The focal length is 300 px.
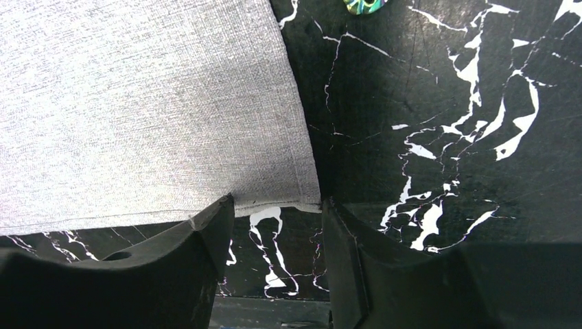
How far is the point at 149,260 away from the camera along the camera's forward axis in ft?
0.226

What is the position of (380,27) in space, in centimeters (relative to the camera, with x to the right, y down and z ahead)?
(3.0, -4.7, 9.9)

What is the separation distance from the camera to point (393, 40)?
0.101 m

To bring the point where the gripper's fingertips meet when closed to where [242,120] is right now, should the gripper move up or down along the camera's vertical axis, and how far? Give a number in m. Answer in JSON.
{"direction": "up", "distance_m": 0.038}

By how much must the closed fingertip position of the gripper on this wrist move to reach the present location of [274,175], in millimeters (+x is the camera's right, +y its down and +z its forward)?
(-1, -14, 0)

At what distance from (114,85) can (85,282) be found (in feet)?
0.362

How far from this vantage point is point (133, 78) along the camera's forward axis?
0.411 ft

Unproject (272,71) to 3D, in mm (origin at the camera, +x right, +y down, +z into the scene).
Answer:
(-7, -37, 114)

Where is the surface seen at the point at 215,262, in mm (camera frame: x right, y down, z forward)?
(-27, 34, 107)

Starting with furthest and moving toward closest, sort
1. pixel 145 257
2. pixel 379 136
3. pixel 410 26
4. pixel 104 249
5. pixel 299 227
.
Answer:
pixel 104 249
pixel 299 227
pixel 379 136
pixel 410 26
pixel 145 257

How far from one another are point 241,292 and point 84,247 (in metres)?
0.126

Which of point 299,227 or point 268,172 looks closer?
point 268,172

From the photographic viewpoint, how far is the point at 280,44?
0.107 m

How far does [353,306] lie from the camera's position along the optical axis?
0.073 meters

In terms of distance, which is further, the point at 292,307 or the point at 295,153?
the point at 292,307

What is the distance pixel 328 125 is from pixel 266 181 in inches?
1.82

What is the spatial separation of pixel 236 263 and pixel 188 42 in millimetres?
151

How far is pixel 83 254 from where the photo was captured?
23.6cm

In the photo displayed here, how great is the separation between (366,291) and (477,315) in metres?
0.032

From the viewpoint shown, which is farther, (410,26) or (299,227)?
(299,227)

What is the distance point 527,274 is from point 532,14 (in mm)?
96

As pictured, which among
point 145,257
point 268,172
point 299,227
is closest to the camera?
point 145,257

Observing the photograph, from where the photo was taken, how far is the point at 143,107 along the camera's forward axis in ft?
0.441

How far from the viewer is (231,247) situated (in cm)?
19.8

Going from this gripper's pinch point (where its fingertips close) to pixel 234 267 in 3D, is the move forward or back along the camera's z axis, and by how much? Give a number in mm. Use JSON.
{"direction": "forward", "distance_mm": 64}

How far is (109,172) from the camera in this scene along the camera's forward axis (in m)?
0.167

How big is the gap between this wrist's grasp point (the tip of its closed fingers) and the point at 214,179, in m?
0.036
